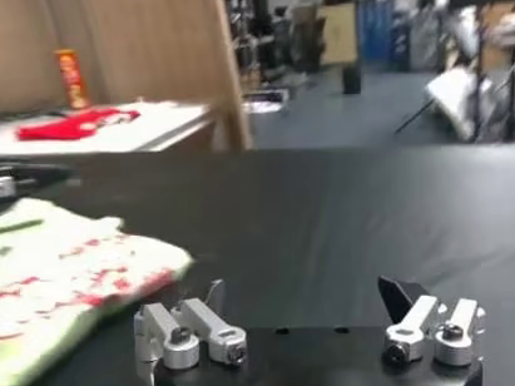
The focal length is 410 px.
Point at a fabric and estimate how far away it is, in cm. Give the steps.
Pixel: (78, 127)
Endpoints: (21, 140), (137, 111)
Apparent size = sqrt((137 - 21)^2 + (140 - 111)^2) = 120 px
Actual size: about 29.7 cm
Distance from the camera = focal length * actual size / apparent size = 410 * 29.7 / 120 = 101.5 cm
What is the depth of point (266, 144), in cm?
363.3
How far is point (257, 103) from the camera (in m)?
5.085
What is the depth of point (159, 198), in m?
0.570
